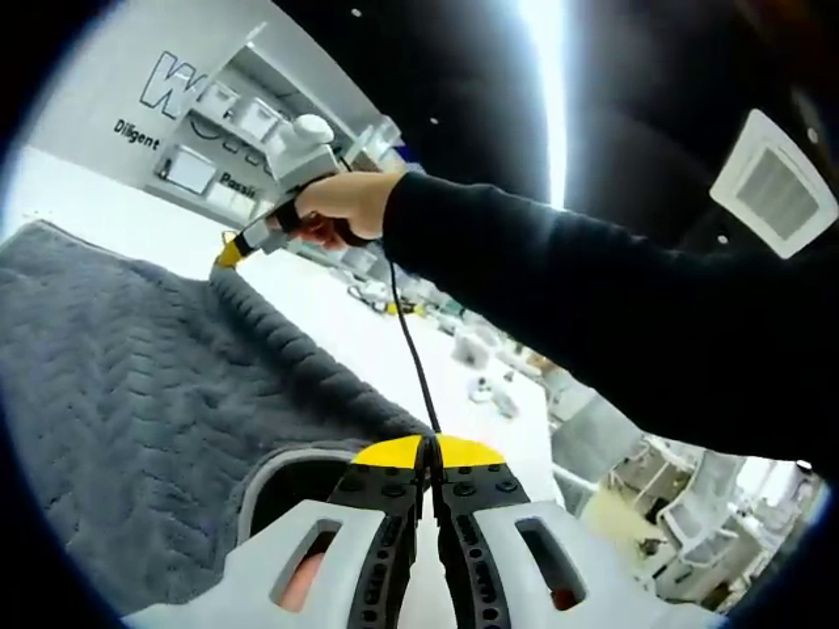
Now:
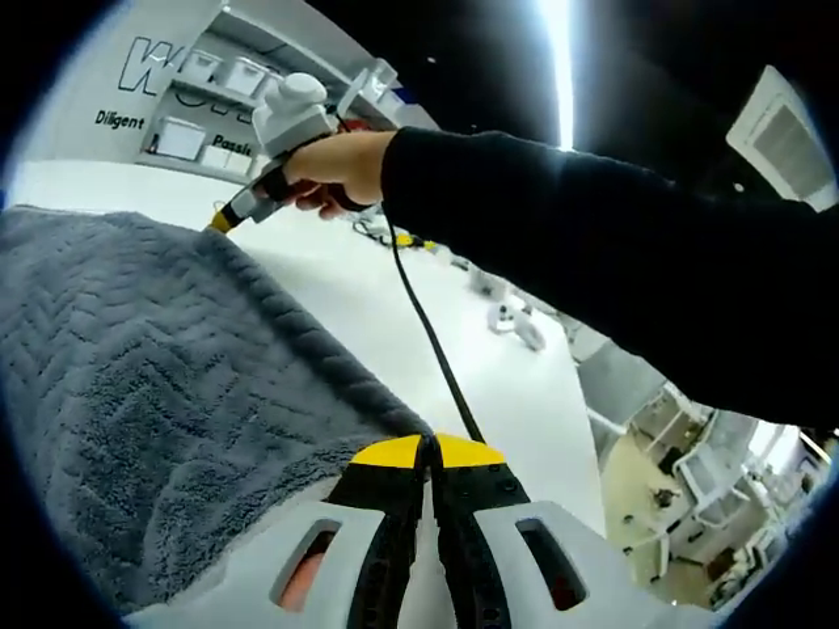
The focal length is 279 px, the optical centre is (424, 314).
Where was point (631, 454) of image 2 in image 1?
[615, 508]
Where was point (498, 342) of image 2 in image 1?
[476, 410]
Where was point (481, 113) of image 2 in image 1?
[477, 176]
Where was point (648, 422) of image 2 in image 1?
[634, 476]
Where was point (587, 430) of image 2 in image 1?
[551, 486]
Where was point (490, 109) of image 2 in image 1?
[486, 173]
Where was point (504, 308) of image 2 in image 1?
[482, 380]
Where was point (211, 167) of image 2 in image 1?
[216, 204]
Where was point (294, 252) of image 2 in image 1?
[300, 320]
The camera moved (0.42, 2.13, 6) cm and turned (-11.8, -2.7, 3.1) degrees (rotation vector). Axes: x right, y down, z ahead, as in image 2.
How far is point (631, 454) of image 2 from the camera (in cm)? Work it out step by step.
In image 1: (615, 508)
Lens distortion: too large to triangulate
Estimated depth: about 201.7 cm
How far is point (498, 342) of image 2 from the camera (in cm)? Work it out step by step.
In image 1: (476, 410)
Lens distortion: small
Corrected for the turn = (476, 410) rotated by (11.8, 2.7, -3.1) degrees = (490, 347)
Disparity in x = 490 - 498 = -8 px, too small to triangulate
Estimated depth: about 43.3 cm
